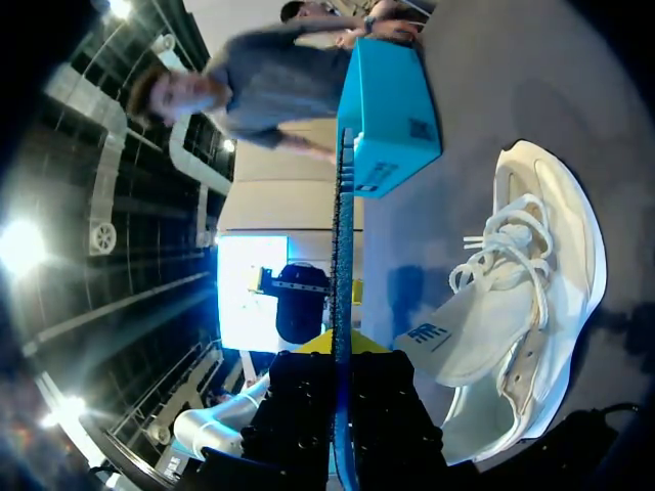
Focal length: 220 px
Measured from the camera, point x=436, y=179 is 0.343 m away.
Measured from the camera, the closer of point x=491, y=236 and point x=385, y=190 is point x=491, y=236.
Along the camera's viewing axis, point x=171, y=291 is 4.025 m out.
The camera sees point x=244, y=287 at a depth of 1.737 m.
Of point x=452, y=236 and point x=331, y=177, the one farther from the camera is point x=331, y=177.
